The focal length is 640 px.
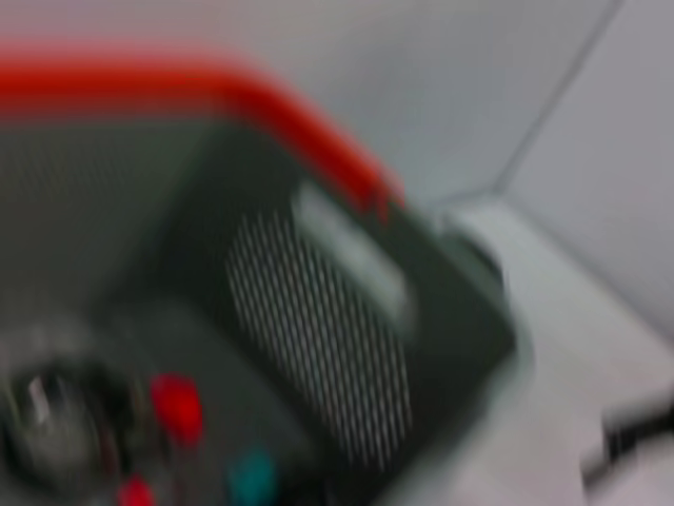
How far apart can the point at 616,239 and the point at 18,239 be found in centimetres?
74.0

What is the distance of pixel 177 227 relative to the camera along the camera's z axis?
0.456 m

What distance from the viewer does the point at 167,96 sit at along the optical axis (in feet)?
1.257

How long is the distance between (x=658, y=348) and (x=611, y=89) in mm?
343

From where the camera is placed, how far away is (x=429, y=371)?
400 millimetres

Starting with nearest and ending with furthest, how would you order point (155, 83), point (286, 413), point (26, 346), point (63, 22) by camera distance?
point (63, 22) < point (155, 83) < point (26, 346) < point (286, 413)

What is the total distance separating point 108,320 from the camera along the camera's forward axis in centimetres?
47.2

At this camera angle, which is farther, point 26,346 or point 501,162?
point 501,162

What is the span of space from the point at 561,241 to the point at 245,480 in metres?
0.632

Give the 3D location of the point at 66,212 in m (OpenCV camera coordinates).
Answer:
(-0.156, -0.027, 0.382)

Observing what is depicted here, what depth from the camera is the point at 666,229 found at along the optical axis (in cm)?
81.4

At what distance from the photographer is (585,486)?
1.950 feet

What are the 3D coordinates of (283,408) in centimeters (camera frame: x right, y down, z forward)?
(-3.6, 11.5, 49.0)

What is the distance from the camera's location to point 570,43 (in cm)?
76.8

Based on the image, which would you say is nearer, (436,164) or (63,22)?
(63,22)

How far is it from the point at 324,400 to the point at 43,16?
299 mm

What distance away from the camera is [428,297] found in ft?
1.278

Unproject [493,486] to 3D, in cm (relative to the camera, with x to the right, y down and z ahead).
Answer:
(13.9, 19.6, 55.3)

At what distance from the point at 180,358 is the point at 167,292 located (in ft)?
0.170

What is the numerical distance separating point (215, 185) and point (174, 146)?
0.149ft

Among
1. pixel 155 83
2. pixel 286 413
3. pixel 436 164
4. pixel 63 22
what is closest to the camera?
pixel 63 22

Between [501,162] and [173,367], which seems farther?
[501,162]

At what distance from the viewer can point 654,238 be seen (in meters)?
0.825
